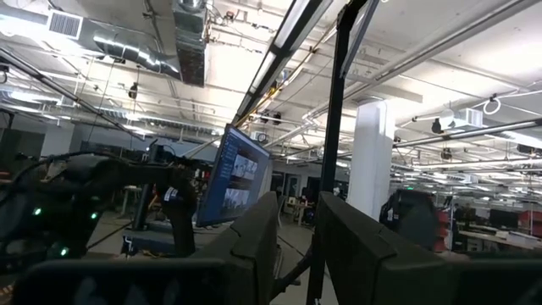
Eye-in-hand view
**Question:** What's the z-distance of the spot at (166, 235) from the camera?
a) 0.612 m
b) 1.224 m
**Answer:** b

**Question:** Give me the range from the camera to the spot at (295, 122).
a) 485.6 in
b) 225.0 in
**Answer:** b

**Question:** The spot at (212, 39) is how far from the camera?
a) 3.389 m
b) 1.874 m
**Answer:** a

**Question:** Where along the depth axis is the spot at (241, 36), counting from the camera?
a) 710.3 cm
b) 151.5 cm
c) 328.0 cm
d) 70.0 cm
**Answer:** c

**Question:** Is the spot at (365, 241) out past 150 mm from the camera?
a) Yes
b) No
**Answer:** b

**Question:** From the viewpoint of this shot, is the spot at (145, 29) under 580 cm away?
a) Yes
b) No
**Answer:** a

